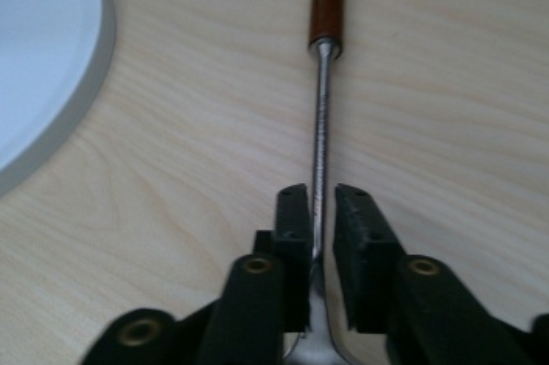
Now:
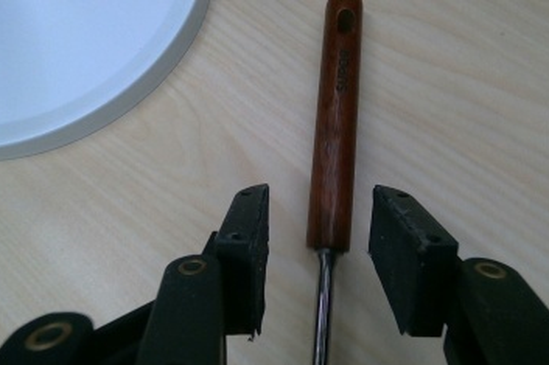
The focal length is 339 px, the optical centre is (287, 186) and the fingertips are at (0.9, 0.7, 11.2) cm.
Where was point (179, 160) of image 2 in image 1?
[90, 208]
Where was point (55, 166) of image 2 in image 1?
out of view
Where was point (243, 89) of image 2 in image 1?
[150, 128]
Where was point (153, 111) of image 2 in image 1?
[62, 163]
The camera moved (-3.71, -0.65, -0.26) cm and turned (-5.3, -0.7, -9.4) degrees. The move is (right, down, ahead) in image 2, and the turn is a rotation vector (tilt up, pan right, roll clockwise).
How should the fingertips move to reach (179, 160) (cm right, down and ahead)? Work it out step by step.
Same point in image 1: (90, 208)
Lens distortion: small
With the camera's turn undone = (90, 208) rotated by (5.3, 0.7, 9.4) degrees = (97, 145)
Disparity in x = 97 - 179 = -82 px
Pixels from centre = 97 - 287 = -190 px
Depth = (focal length * move right - pixels from centre * move ahead) / disparity = (339 * (-3.71) - (-190) * (-0.26)) / (-82) = (-1257.69 - 49.4) / (-82) = -1307.09 / (-82) = 15.9 cm
Right of the camera = (x - centre x) * depth / focal length = (179 - 287) * 15.9 / 339 = -5.1 cm
Down from the camera = (y - centre y) * depth / focal length = (160 - 186) * 15.9 / 339 = -1.2 cm
Offset = (right, down, depth) - fingertips = (-5.1, -1.2, 15.9) - (0.9, 0.7, 11.2) = (-6.0, -1.9, 4.7) cm
Between the fingers? no
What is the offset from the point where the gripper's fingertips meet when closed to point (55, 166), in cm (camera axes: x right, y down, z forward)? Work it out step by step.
Same point in image 1: out of view, so can't triangulate
Depth by eye: about 15.9 cm
Right of the camera = (x - centre x) * depth / focal length = (55 - 287) * 15.9 / 339 = -10.9 cm
Down from the camera = (y - centre y) * depth / focal length = (166 - 186) * 15.9 / 339 = -0.9 cm
Offset = (right, down, depth) - fingertips = (-10.9, -0.9, 15.9) - (0.9, 0.7, 11.2) = (-11.8, -1.6, 4.7) cm
Between the fingers? no
